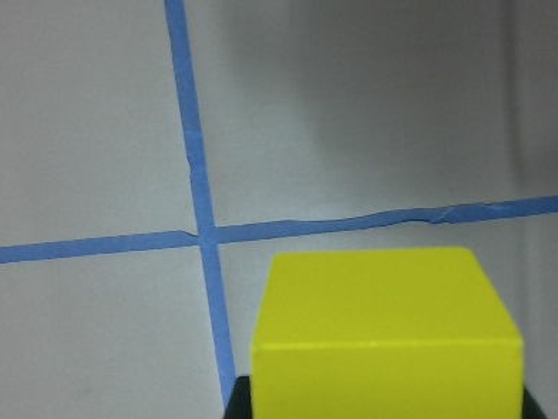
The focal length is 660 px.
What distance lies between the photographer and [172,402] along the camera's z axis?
410 mm

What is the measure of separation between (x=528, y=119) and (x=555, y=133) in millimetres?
18

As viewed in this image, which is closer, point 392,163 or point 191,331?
point 392,163

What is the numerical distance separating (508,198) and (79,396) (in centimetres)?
27.9

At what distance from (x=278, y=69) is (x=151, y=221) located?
111 millimetres

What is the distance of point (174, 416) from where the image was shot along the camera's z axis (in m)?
0.41

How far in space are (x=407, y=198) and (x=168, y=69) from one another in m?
0.15

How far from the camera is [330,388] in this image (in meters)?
0.13

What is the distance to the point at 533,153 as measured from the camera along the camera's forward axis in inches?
13.92

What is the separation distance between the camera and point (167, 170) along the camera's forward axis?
0.36 metres

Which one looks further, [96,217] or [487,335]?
[96,217]

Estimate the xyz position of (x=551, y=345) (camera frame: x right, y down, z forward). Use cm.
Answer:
(16.3, 8.1, 38.9)

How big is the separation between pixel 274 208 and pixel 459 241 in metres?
0.11

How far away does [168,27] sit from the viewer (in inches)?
13.44

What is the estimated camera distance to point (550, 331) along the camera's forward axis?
38.6 centimetres

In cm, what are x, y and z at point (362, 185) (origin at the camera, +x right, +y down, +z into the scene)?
(4.6, -1.3, 36.3)

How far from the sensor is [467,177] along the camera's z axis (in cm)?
35.9

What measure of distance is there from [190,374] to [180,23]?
0.668ft

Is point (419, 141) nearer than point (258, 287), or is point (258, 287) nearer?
point (419, 141)

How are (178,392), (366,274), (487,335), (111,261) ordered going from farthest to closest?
1. (178,392)
2. (111,261)
3. (366,274)
4. (487,335)

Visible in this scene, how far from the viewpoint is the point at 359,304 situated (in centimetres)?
13.8

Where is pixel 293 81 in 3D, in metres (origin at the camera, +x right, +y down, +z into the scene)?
(0.008, -0.068, 0.347)

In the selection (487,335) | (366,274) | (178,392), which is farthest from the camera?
(178,392)
